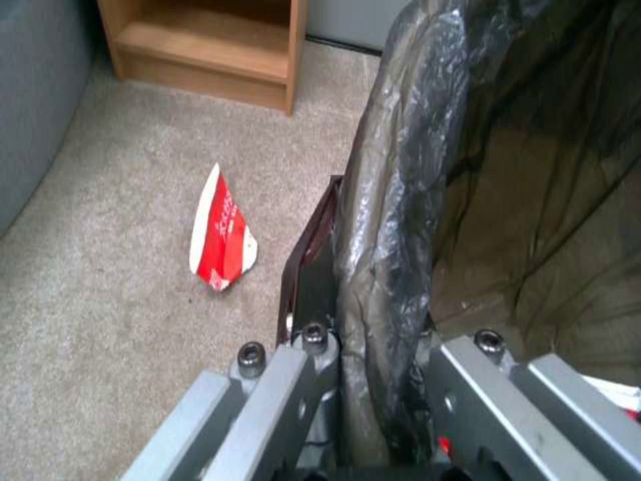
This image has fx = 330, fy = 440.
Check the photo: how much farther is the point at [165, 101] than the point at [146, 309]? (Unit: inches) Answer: ~9.4 inches
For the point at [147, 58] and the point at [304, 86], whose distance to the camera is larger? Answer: The point at [304, 86]
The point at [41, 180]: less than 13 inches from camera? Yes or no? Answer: No
